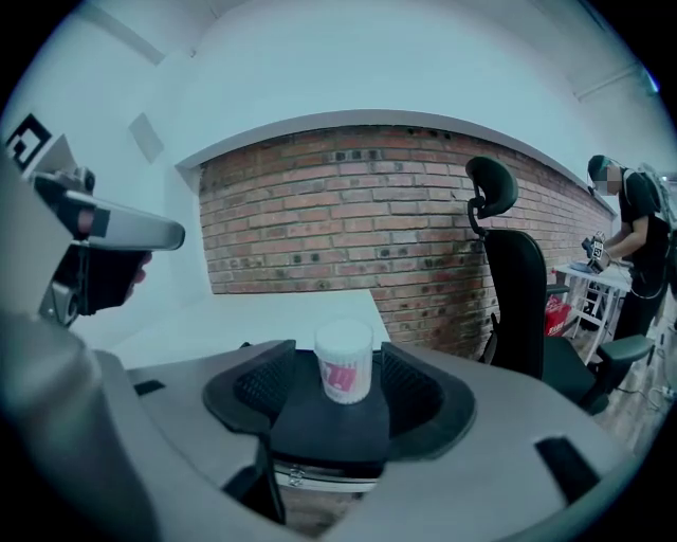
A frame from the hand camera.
Of pixel (229, 162) and the container at (344, 365), which one is farther from the camera?
Answer: Pixel (229, 162)
Pixel (278, 204) — depth? Roughly is fine.
Answer: 631 mm
Please compute the straight-line distance between the container at (344, 365) and pixel (336, 191). Roughly is fine.
Answer: 618 mm
distance from camera to pixel (387, 242)? Roughly is fine.
Answer: 635 mm
What's the z-distance of pixel (430, 310) from the camera? Roughly is fine.
Answer: 674 mm
Estimate the distance that separates pixel (278, 204) and pixel (229, 162). Roughly is fine.
Answer: 363 mm
